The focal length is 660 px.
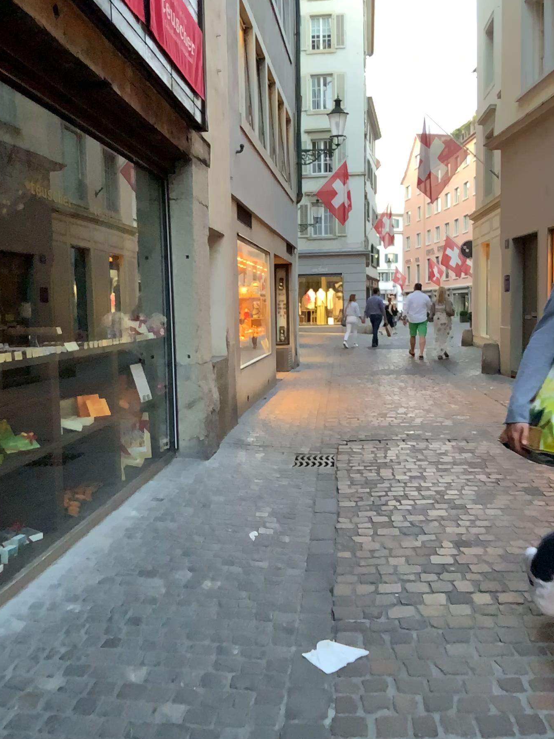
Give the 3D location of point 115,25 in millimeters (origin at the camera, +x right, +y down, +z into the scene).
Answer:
(-847, -1808, 3434)

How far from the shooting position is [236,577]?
3.28m

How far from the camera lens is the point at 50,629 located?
2.71m

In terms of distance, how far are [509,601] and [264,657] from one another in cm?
112

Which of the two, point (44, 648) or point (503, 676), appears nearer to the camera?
point (503, 676)

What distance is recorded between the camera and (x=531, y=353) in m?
2.26

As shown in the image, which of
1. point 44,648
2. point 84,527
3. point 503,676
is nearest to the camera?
point 503,676

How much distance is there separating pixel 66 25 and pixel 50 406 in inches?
73.9

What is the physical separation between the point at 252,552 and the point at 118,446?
1.55 meters

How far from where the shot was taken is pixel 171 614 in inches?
113

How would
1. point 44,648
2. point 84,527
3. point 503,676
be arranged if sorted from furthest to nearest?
point 84,527 → point 44,648 → point 503,676

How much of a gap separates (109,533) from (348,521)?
1.42 metres

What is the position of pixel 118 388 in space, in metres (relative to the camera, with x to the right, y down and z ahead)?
(-1.11, 0.13, 4.65)

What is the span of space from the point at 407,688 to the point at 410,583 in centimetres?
87

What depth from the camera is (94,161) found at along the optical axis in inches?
171

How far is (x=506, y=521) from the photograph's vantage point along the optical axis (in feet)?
12.8

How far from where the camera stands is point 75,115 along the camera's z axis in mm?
3822

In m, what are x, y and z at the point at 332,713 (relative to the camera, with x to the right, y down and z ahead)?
(0.18, 1.11, 2.18)

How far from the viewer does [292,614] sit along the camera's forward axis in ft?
9.47

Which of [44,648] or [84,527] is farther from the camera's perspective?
[84,527]

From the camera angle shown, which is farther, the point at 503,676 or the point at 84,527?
the point at 84,527

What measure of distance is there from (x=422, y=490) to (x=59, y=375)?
2.53 metres

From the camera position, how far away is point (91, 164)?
4320 millimetres
